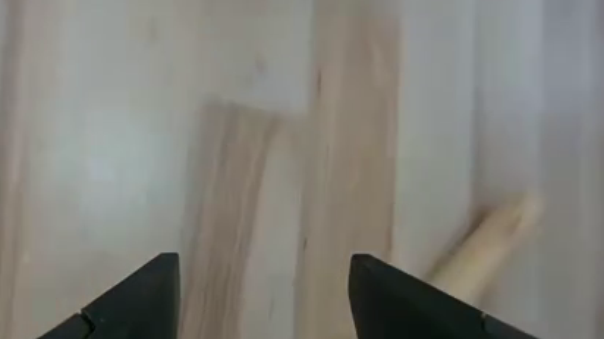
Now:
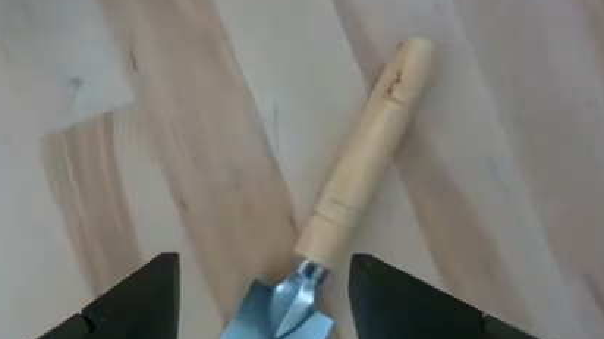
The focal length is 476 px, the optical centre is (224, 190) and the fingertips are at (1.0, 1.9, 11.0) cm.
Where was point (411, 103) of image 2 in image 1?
[517, 247]
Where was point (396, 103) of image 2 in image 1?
[510, 242]
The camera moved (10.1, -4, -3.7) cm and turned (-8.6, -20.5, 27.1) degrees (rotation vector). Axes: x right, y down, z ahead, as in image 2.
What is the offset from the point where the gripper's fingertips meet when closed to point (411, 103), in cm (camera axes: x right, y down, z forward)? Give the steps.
Match in image 1: (517, 247)
Lens distortion: small
Without the rotation = (517, 247) rotated by (8.6, 20.5, -27.1) degrees = (809, -63)
Shift in x = 809 - 411 = 398 px
Pixels from centre = 809 - 224 = 585 px
Depth = (focal length · move right - pixels from centre · move ahead) / shift = (476 · 10.1 - 585 · (-3.7)) / 398 = (4807.6 - (-2164.5)) / 398 = 6972.1 / 398 = 17.5 cm
Right of the camera = (x - centre x) · depth / focal length = (411 - 224) · 17.5 / 476 = 6.9 cm
Down from the camera = (y - centre y) · depth / focal length = (103 - 190) · 17.5 / 476 = -3.2 cm
From the fingertips = (right, down, depth) - fingertips = (6.9, -3.2, 17.5) - (1.0, 1.9, 11.0) = (5.9, -5.1, 6.5) cm
Between the fingers? no
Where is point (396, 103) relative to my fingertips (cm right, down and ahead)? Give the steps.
Match in image 1: (510, 242)
Lens distortion: small
Without the rotation = (510, 242) rotated by (8.6, 20.5, -27.1) degrees = (794, -63)
Shift in x = 794 - 396 = 398 px
Pixels from centre = 794 - 224 = 570 px
Depth = (focal length · move right - pixels from centre · move ahead) / shift = (476 · 10.1 - 570 · (-3.7)) / 398 = (4807.6 - (-2109)) / 398 = 6916.6 / 398 = 17.4 cm
Right of the camera = (x - centre x) · depth / focal length = (396 - 224) · 17.4 / 476 = 6.3 cm
Down from the camera = (y - centre y) · depth / focal length = (103 - 190) · 17.4 / 476 = -3.2 cm
From the fingertips = (right, down, depth) - fingertips = (6.3, -3.2, 17.4) - (1.0, 1.9, 11.0) = (5.3, -5.1, 6.4) cm
Between the fingers? no
